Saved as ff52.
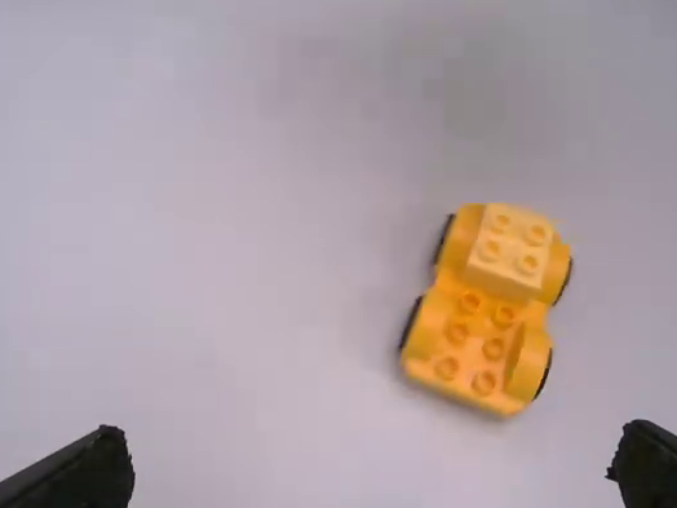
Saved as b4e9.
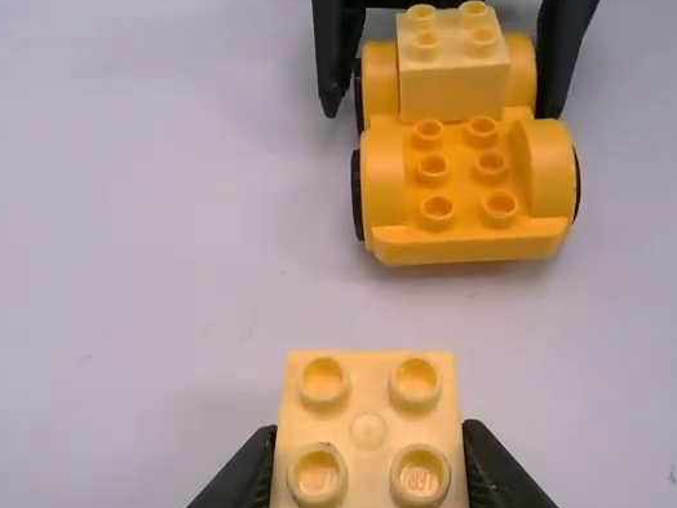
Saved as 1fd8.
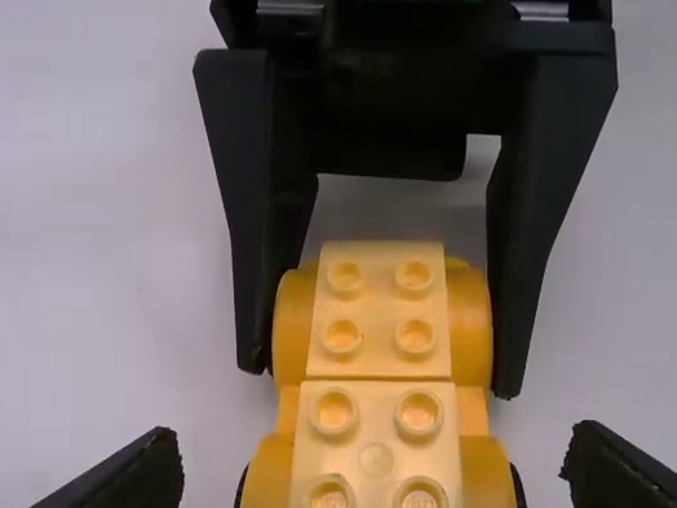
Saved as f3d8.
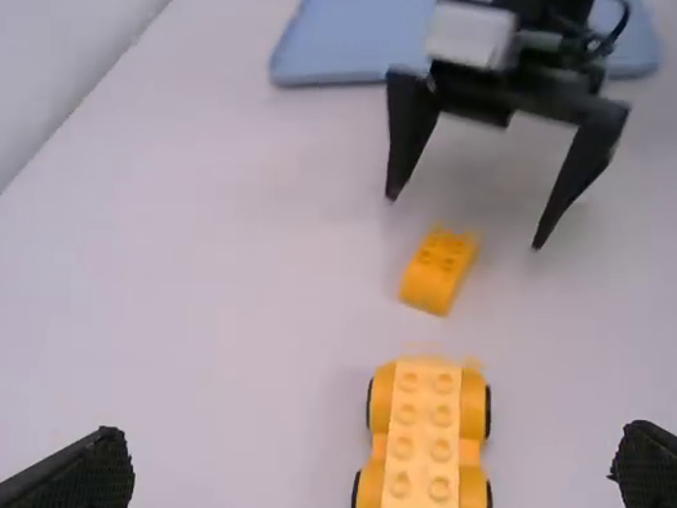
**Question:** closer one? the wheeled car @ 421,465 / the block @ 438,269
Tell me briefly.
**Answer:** That would be the wheeled car.

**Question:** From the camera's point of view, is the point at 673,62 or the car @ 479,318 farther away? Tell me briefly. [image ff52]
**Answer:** Looks like the point at 673,62.

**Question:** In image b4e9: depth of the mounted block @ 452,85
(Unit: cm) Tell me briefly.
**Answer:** Depth: 14.3 centimetres.

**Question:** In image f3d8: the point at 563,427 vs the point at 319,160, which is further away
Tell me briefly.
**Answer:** The more distant is the point at 319,160.

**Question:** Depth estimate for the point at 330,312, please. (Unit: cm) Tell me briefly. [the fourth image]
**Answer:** Close to 31.9 centimetres.

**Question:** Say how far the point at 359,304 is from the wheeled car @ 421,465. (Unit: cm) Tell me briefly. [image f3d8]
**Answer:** Straight line: 12.8 centimetres.

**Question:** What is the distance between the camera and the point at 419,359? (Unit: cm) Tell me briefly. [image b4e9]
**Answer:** It's about 9.1 centimetres away.

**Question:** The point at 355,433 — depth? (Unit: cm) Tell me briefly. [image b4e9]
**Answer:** Somewhere near 8.3 centimetres.

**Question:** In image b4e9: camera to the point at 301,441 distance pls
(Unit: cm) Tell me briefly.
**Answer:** It's roughly 8.4 centimetres from the lens.

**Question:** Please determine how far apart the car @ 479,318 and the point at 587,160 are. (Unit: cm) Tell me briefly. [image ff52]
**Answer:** That's roughly 14.0 centimetres.

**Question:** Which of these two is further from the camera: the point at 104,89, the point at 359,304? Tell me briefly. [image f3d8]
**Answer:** The point at 104,89 is the more distant one.

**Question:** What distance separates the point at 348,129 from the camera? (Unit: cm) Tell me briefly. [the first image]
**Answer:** Looks like 29.3 centimetres.

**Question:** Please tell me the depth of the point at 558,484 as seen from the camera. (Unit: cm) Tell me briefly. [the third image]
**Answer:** Its depth is about 12.4 centimetres.

